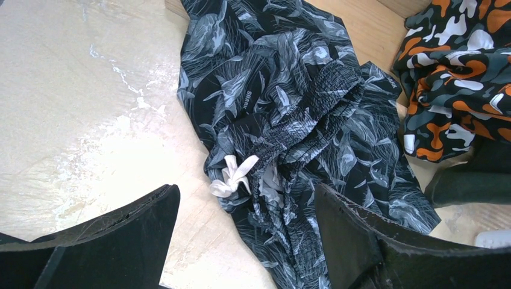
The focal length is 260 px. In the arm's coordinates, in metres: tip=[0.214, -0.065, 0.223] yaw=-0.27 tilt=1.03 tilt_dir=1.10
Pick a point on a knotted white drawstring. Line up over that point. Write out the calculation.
Knotted white drawstring: at (222, 189)
Where the gripper would land: (202, 190)
Error right in the image ≈ 0.017 m
Error up in the image ≈ 0.002 m
Image right, in the arm's axes = (cos(yaw), sin(yaw)) = (cos(-0.27), sin(-0.27)) = (0.964, -0.267)
Image up, in the arm's axes = (-sin(yaw), cos(yaw)) = (0.267, 0.964)
Move = error right × image right + error up × image up = 0.017 × (0.964, -0.267) + 0.002 × (0.267, 0.964) = (0.017, -0.003) m
Goal = tip + move = (0.214, -0.065) + (0.017, -0.003) = (0.231, -0.068) m
Length of the move = √(0.017² + (-0.003)²) = 0.017 m
Lined up before the move (within 0.02 m)? 0.017 < 0.02, so yes
